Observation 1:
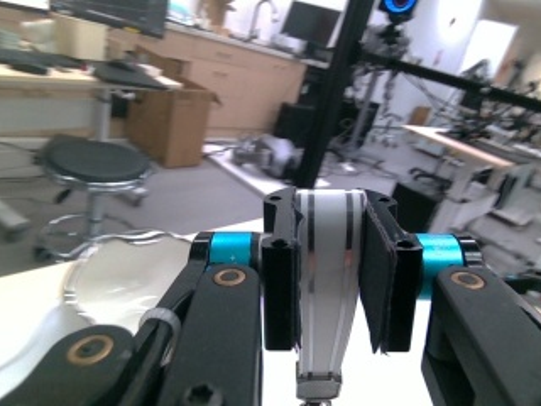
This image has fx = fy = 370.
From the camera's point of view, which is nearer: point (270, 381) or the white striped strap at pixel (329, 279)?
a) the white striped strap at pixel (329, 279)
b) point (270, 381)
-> a)
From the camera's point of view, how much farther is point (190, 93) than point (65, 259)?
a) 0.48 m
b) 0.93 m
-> b)
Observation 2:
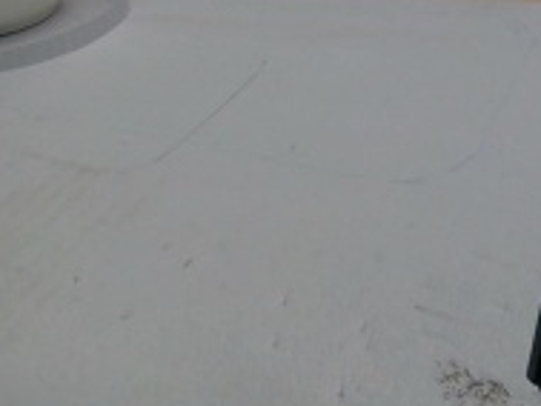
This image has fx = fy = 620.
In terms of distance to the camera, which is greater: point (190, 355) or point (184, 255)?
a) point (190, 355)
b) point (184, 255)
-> b)
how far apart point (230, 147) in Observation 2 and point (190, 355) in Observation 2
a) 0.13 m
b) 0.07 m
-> a)
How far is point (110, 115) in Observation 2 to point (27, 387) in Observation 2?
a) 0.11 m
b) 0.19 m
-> b)
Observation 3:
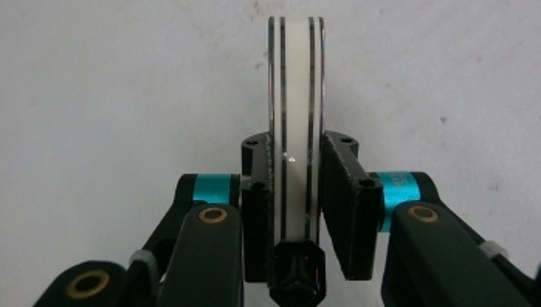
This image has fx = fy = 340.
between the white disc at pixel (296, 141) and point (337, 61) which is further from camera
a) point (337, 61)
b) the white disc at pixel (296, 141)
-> a)
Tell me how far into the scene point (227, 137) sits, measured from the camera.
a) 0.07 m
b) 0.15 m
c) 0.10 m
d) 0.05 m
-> b)
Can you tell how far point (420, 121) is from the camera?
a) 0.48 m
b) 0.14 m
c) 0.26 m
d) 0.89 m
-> b)
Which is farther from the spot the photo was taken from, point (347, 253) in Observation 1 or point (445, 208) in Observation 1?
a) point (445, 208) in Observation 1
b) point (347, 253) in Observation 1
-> a)
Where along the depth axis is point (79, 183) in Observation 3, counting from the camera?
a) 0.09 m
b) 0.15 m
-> b)
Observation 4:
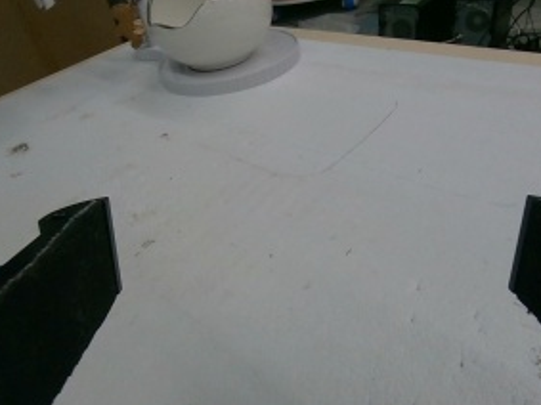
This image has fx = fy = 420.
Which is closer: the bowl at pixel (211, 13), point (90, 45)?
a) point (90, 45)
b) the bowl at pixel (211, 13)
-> b)
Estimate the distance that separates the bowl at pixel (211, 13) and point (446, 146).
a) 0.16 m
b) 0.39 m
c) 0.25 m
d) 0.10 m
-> c)
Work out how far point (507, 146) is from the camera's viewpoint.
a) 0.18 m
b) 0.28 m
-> b)
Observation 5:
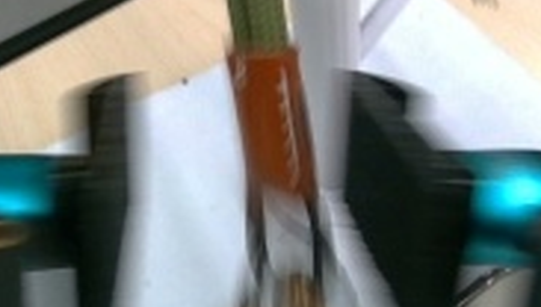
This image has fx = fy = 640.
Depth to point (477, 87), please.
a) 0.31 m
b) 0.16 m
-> a)
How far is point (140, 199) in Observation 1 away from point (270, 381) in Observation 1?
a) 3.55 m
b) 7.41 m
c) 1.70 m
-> c)
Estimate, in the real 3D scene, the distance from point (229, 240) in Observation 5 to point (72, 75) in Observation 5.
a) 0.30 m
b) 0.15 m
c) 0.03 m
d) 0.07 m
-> b)
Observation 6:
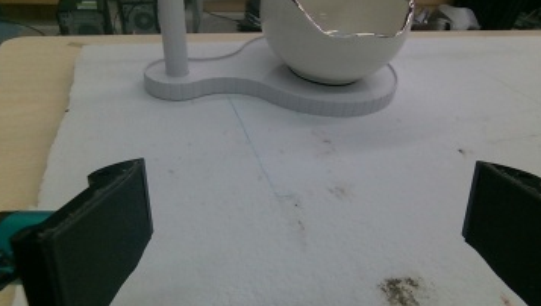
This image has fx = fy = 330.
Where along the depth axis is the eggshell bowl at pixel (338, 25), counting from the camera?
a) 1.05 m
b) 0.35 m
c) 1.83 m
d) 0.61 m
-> b)
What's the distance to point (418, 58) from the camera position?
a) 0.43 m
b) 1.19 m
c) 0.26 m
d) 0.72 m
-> a)
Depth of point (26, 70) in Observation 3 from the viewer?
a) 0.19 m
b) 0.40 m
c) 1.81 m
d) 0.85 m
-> a)
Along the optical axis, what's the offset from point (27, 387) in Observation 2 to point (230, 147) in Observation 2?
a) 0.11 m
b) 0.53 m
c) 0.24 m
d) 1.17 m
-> a)
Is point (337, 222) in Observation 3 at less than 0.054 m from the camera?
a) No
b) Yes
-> a)
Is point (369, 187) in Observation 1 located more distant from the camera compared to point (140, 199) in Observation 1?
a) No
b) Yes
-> b)
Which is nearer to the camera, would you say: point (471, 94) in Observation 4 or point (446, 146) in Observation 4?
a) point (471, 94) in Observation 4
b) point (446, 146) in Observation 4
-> b)
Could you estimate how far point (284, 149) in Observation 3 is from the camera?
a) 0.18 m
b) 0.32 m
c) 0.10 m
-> c)
